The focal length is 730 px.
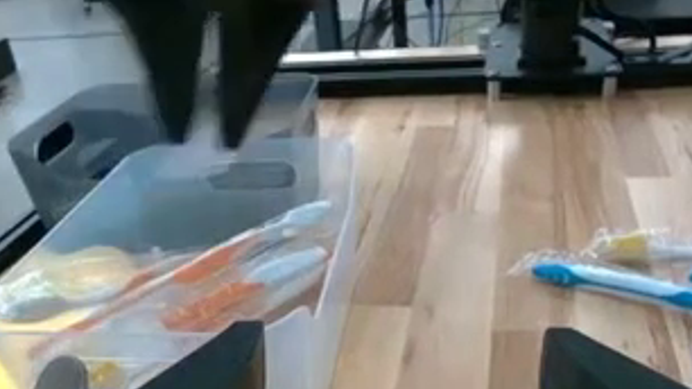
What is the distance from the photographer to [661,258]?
1.388ft

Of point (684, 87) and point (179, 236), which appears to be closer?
point (179, 236)

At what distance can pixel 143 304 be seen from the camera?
0.338 metres

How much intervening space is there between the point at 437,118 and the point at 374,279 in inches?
11.13

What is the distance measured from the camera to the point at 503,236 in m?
0.472

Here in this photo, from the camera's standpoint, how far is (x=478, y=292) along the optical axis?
1.357 feet

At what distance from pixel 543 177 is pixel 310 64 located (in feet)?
1.215

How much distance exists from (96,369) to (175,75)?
0.134 m

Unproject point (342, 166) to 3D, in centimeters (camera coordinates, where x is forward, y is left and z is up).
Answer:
(43.9, 0.2, 1.6)

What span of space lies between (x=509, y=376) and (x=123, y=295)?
185 millimetres

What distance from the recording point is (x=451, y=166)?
1.907 ft

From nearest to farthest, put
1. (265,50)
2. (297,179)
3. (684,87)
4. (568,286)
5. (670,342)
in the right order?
(265,50)
(670,342)
(568,286)
(297,179)
(684,87)

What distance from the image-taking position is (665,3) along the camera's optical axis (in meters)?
2.098

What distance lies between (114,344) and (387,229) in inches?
8.74

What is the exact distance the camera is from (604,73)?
2.285ft

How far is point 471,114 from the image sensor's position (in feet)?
2.258

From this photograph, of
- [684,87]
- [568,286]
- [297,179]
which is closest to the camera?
[568,286]

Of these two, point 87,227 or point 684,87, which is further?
point 684,87

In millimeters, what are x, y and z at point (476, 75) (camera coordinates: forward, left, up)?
(747, -130, 118)

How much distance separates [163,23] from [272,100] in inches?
10.48

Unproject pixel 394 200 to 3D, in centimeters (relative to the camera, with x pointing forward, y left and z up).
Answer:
(53.6, -3.5, -0.5)

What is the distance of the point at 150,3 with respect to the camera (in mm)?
317

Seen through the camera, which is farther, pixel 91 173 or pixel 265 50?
pixel 91 173
